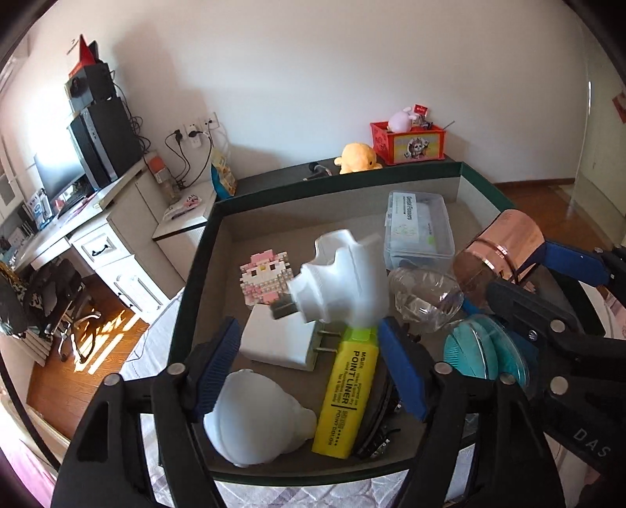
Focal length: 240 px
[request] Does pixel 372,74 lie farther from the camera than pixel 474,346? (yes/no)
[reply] Yes.
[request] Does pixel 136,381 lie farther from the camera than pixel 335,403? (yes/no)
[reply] No.
